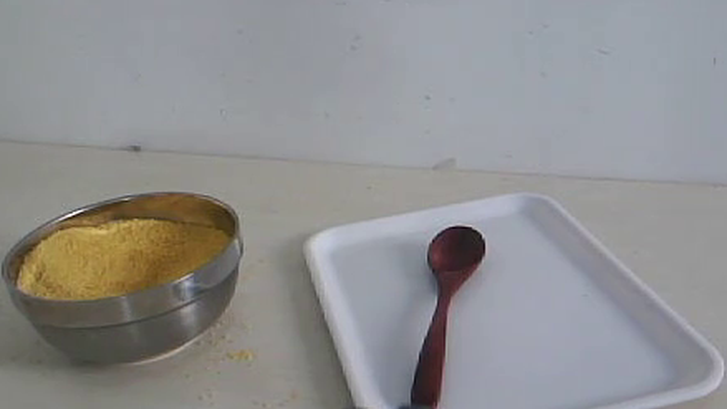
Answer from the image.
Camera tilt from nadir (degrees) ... 65
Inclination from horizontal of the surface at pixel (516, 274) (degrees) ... 1
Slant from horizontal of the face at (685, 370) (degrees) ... 23
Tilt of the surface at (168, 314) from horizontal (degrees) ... 75
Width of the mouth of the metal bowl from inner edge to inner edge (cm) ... 13.2
